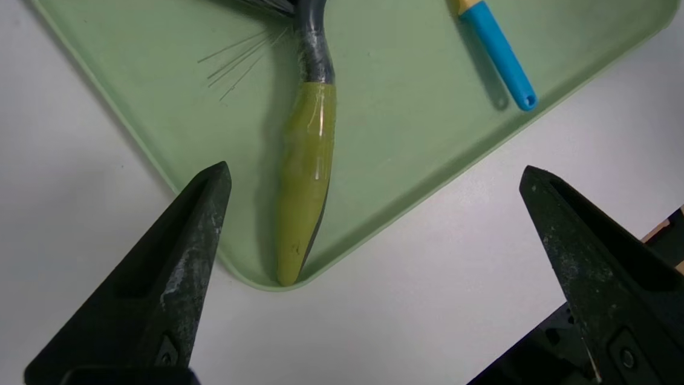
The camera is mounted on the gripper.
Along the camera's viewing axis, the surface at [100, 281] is 22.1 centimeters out.
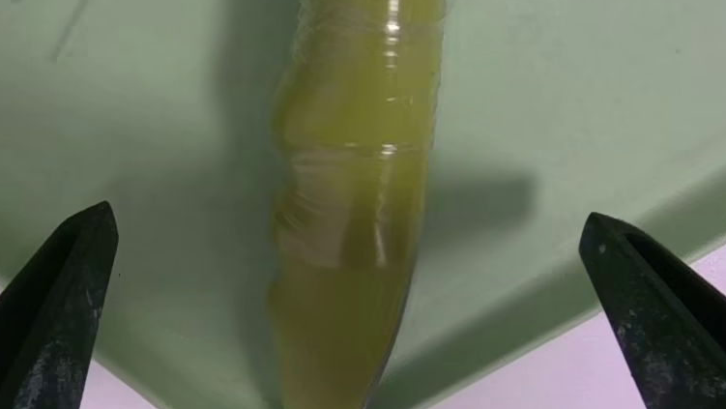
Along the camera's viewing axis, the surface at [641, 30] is 13.0 centimeters out.
